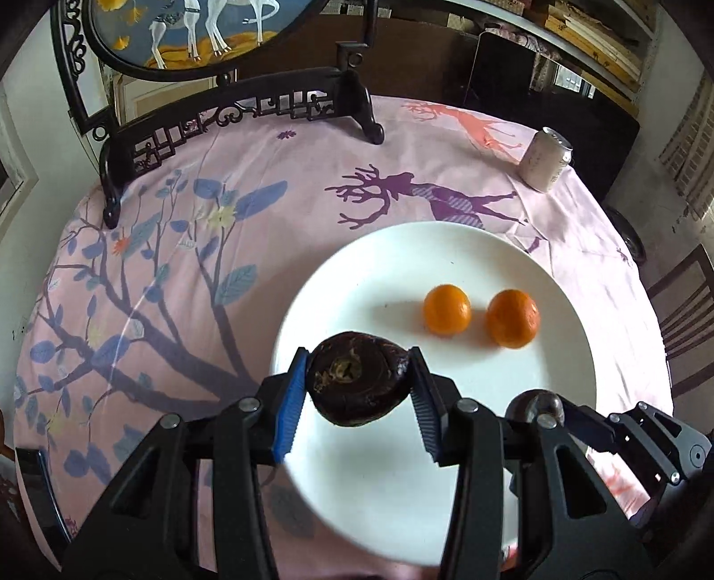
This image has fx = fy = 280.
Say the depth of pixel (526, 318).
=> The camera is separated from pixel (526, 318) by 6.6 inches.
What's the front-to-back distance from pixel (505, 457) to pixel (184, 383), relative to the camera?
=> The extra depth of pixel (184, 383) over pixel (505, 457) is 4.0 inches.
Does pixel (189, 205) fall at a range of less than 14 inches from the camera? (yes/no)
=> Yes
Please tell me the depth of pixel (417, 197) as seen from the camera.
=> From where the picture was taken, pixel (417, 197) is about 10.8 inches away.
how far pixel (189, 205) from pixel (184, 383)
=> Measured point to point, pixel (189, 205) and pixel (184, 383) are 7.4 inches apart.
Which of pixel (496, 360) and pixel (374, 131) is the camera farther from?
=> Given pixel (496, 360) and pixel (374, 131), the farther one from the lens is pixel (374, 131).
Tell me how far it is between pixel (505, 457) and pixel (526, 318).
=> Taking depth into account, pixel (505, 457) and pixel (526, 318) are 5.1 inches apart.
